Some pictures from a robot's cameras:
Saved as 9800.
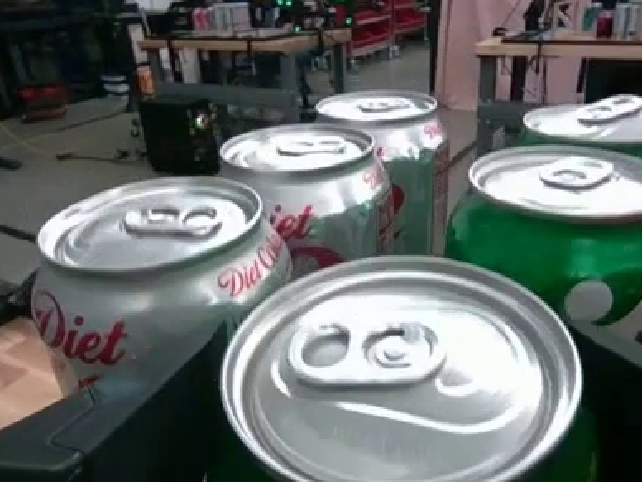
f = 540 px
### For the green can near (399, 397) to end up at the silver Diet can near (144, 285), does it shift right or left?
Left.

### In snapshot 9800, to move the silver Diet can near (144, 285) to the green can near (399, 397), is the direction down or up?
Down.

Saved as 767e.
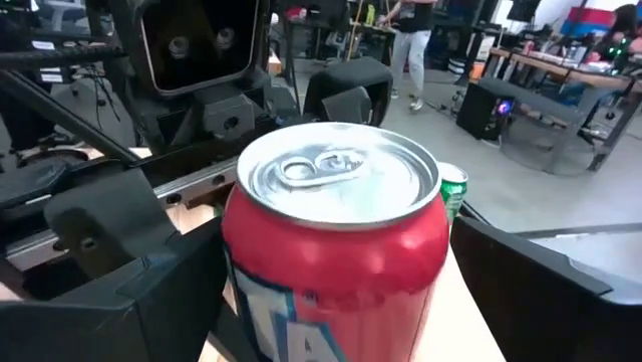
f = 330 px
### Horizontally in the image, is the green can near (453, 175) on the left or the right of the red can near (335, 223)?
Right.

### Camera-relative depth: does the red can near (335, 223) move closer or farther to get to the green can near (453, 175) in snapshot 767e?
Farther.

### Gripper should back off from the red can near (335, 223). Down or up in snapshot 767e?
Down.

